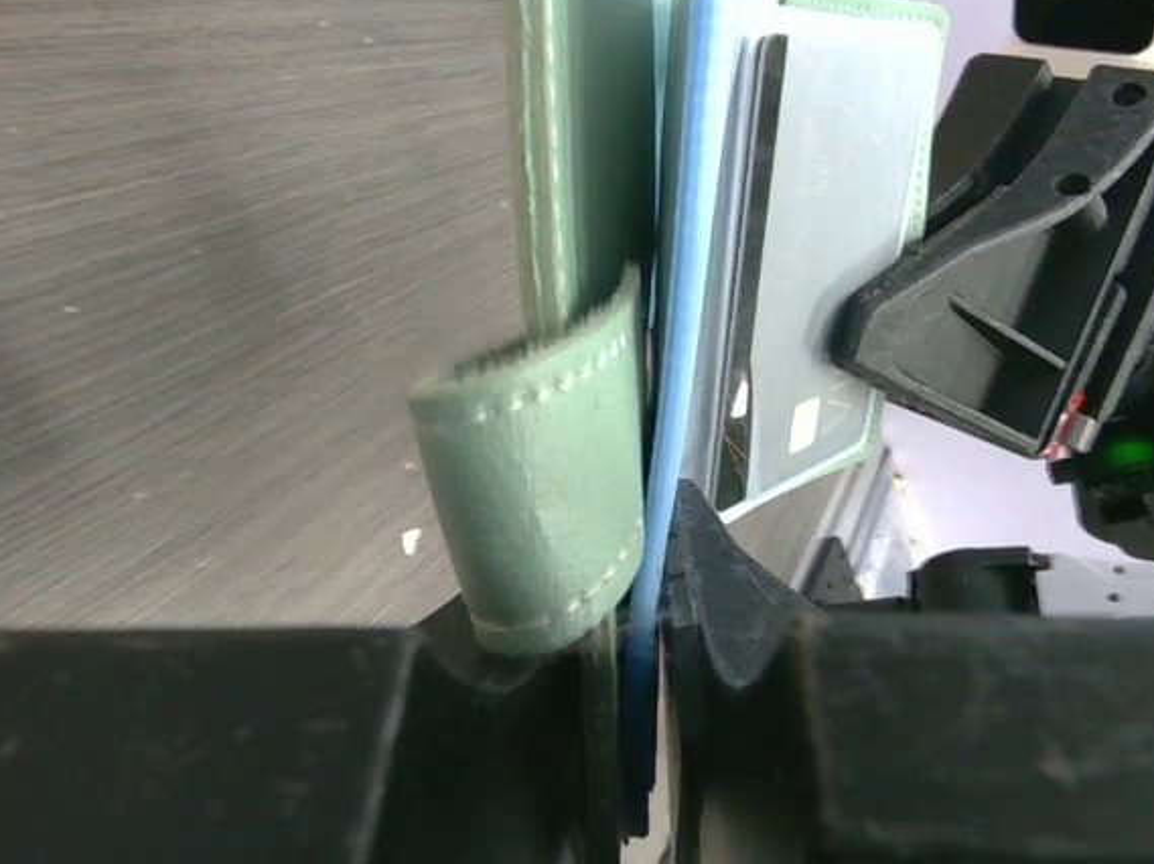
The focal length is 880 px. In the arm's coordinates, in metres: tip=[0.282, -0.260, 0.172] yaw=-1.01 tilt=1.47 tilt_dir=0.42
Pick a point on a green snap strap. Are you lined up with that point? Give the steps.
Green snap strap: at (526, 416)
Going straight down, the gripper lands at: (138, 621)
Offset right in the picture ≈ -0.072 m, after correcting for the viewing angle (in raw pixels, the point is right of the landing spot)
Offset up in the picture ≈ -0.030 m, after correcting for the viewing angle (in raw pixels, the point is above the landing spot)
Picture right, in the arm's axes = (cos(yaw), sin(yaw)) = (cos(-1.01), sin(-1.01)) = (0.532, -0.847)
Picture up, in the arm's axes = (-sin(yaw), cos(yaw)) = (0.847, 0.532)
Move = offset right * picture right + offset up * picture up = -0.072 * (0.532, -0.847) + (-0.030) * (0.847, 0.532) = (-0.064, 0.045) m
Goal = tip + move = (0.282, -0.260) + (-0.064, 0.045) = (0.218, -0.215) m
Length of the move = sqrt((-0.064)^2 + 0.045^2) = 0.078 m
Lined up (within 0.02 m)? 0.078 >= 0.02, so no
